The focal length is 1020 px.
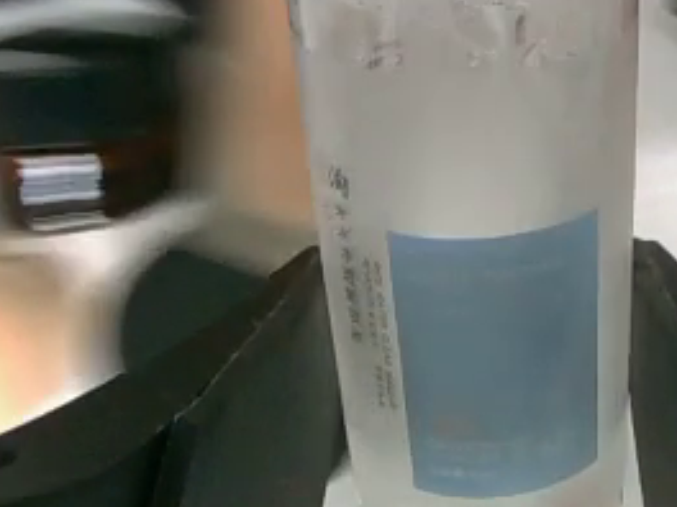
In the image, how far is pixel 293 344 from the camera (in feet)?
0.377

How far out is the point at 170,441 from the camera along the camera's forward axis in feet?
0.276

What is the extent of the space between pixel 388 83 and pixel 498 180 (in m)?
0.016

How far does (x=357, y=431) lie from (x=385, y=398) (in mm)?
10

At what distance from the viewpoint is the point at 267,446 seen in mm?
104

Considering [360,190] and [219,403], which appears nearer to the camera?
[219,403]

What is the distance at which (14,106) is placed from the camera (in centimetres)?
21.5

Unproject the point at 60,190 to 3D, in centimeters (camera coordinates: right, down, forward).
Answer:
(-5.5, -1.3, 21.8)

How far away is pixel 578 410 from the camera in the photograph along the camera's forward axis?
0.415 feet

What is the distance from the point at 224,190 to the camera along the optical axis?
221 mm

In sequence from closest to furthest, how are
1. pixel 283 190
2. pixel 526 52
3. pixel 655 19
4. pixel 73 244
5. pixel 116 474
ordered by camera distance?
pixel 116 474
pixel 526 52
pixel 655 19
pixel 283 190
pixel 73 244

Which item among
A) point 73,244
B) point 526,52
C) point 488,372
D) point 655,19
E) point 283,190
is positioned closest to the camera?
point 526,52

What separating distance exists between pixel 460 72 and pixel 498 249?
0.070 ft

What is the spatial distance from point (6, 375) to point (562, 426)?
16.8 cm

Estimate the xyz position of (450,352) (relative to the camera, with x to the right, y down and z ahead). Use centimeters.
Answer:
(1.3, 1.1, 11.9)

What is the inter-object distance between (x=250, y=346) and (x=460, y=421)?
0.032 metres

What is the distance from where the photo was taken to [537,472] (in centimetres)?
12.8

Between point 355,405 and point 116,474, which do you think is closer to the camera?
point 116,474

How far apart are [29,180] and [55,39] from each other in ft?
0.097

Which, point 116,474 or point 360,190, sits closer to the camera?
point 116,474

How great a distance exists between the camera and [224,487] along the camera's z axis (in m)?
0.092

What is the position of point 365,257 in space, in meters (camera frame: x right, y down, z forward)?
(0.003, 0.000, 0.118)

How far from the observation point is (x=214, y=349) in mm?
106
